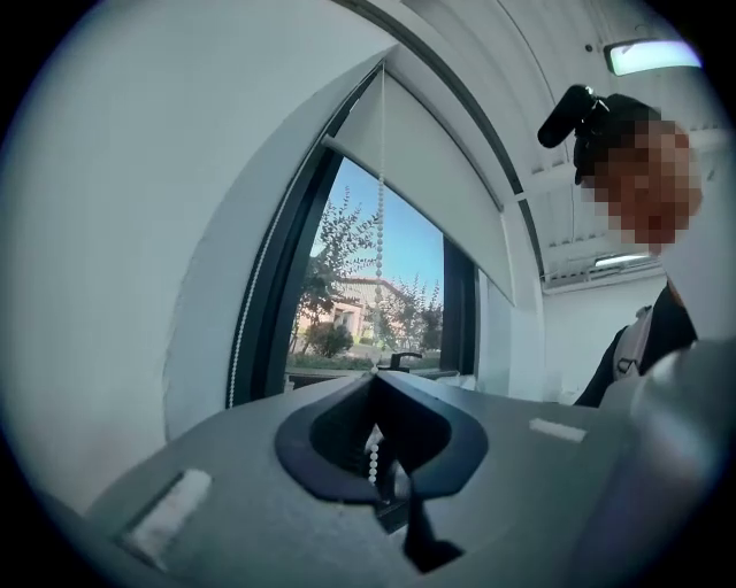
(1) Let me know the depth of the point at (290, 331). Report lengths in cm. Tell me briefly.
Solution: The range from the camera to the point at (290, 331) is 28.2 cm.
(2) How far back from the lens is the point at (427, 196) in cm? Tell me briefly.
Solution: Along the camera's viewing axis, the point at (427, 196) is 47.1 cm out.
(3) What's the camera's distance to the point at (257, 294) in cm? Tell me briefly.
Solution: The camera sees the point at (257, 294) at a depth of 22.3 cm.
